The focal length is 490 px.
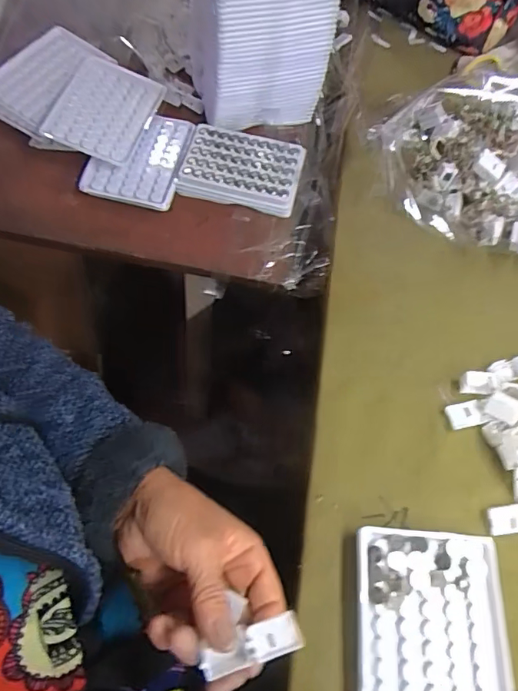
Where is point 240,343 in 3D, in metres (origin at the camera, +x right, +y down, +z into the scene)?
(-0.042, -0.005, 1.079)

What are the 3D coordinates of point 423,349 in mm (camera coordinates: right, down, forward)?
(143, 3, 421)

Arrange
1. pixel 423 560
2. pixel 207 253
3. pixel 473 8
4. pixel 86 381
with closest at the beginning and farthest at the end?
pixel 423 560 → pixel 86 381 → pixel 207 253 → pixel 473 8

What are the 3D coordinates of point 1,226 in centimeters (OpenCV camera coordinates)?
(-26.1, -12.1, 49.2)

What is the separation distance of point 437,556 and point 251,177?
1.295ft

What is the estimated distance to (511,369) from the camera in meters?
0.409

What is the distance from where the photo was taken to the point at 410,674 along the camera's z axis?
0.307 m

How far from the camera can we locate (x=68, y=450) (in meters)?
0.340

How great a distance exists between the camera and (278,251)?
1.649 feet

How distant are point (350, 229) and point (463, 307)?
0.429 feet

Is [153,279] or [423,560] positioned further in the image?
[153,279]

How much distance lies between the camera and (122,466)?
320mm

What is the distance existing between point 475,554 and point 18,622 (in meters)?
0.283

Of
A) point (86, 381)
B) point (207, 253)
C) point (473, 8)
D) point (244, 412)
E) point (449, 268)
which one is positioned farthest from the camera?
point (244, 412)

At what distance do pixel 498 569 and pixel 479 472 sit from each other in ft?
0.225

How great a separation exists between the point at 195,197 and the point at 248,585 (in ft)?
1.263

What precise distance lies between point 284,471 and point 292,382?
19.9cm

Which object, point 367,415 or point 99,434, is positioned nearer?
point 99,434

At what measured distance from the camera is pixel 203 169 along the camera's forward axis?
0.522m

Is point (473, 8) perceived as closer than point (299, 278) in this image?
No

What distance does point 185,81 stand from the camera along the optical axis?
61.0cm

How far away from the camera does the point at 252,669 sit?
10.75 inches

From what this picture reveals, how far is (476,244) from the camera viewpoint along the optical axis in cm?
45.4
